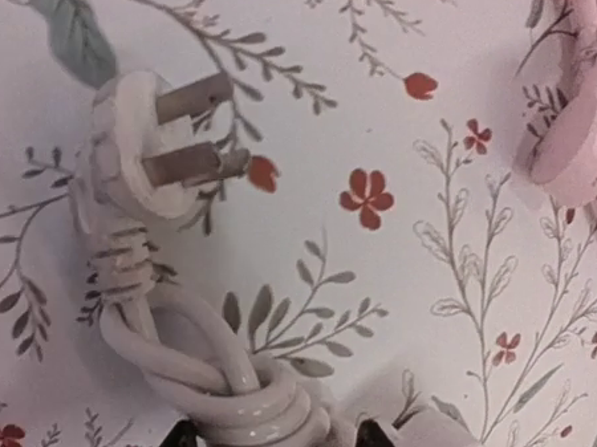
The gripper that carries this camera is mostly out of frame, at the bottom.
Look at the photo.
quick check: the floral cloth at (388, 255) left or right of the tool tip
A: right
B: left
A: right
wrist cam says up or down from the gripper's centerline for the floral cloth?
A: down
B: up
B: up
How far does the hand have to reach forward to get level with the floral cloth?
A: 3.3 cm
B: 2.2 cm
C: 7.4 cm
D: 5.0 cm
D: 5.0 cm
